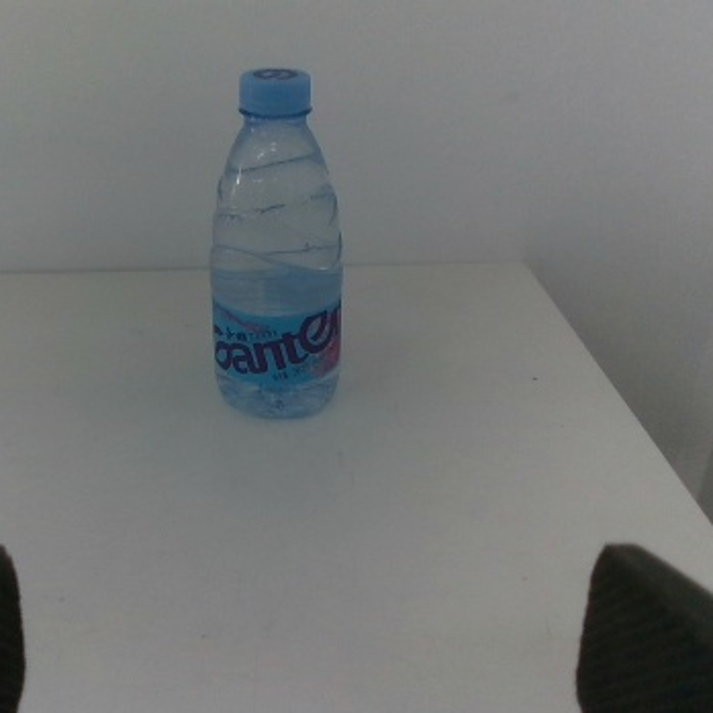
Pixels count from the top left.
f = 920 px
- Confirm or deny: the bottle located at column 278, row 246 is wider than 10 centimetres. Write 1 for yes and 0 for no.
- 0
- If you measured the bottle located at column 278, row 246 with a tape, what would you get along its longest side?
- 16.3 centimetres
